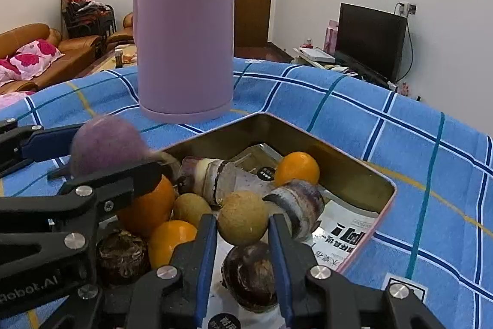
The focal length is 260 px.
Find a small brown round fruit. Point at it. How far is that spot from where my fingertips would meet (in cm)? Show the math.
Where the fingertips would meet: at (242, 226), depth: about 12.9 cm
Small brown round fruit: at (242, 217), depth: about 11.3 cm
Forward = object depth - fingertip depth = 11.3 - 12.9 = -1.6 cm
Right of the fingertips: about 0.0 cm
Down from the fingertips: about -0.9 cm
Distance = sqrt(forward^2 + right^2 + down^2) = sqrt((-1.6)^2 + 0.0^2 + (-0.9)^2) = 1.8 cm
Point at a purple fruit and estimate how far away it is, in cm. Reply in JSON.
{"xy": [107, 142], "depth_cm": 12.0}
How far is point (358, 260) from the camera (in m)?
0.17
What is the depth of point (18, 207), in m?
0.07
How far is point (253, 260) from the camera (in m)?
0.14
